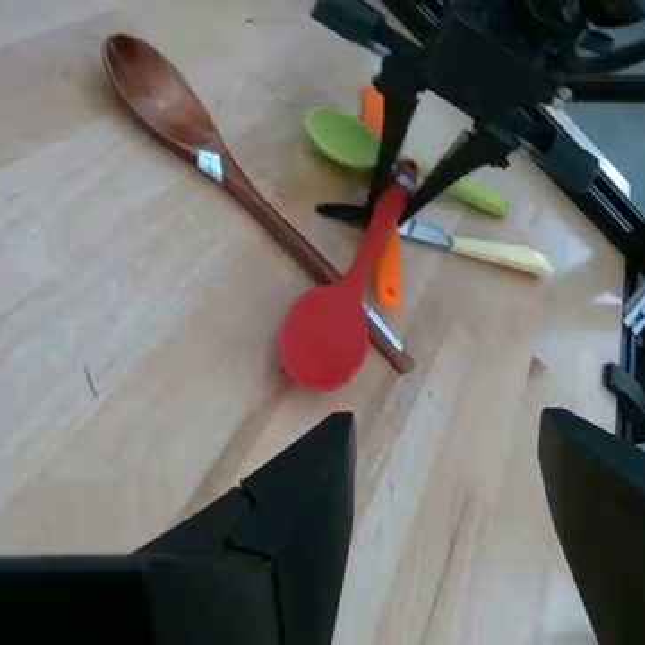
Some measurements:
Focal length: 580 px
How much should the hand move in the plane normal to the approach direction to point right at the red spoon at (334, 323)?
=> It's 3.7 cm to the left and 3.6 cm down.
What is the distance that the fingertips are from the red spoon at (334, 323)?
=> The gap is 17.0 cm.
